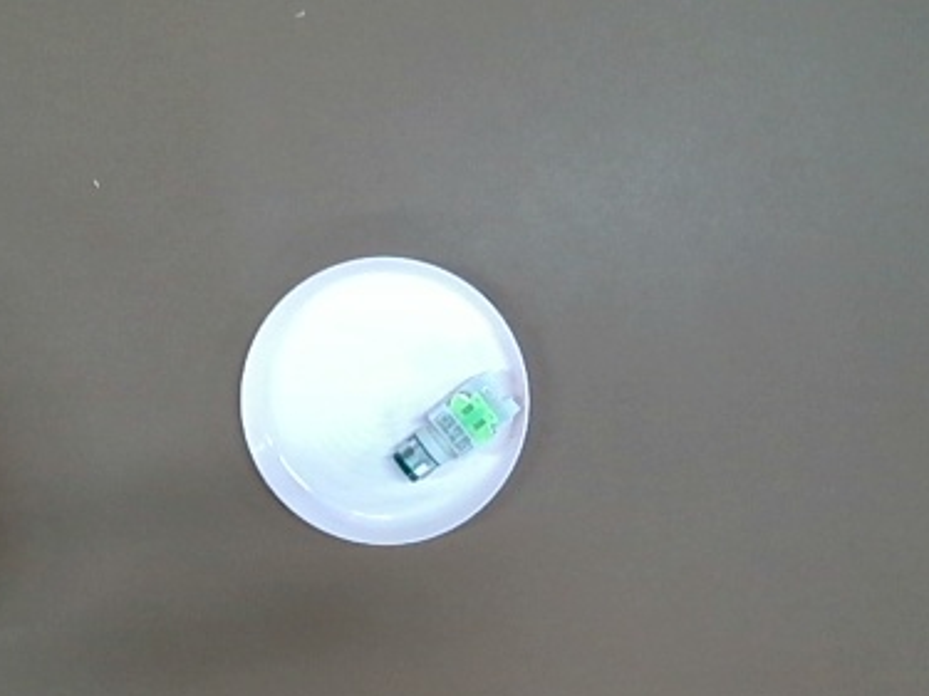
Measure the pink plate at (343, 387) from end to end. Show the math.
Actual size ≈ 18.4 cm
Opposite edges: (385, 258), (385, 546)
Size in pixels = 546 - 258 = 288 px
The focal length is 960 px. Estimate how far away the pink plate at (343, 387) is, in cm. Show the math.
Distance = focal length * actual size / size in pixels = 960 * 18.4 / 288 = 61.3 cm
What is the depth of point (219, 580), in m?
0.651
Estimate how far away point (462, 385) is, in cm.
61.7
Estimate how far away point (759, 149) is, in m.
0.595
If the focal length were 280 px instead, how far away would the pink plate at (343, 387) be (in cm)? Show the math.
Distance = focal length * actual size / size in pixels = 280 * 18.4 / 288 = 17.9 cm
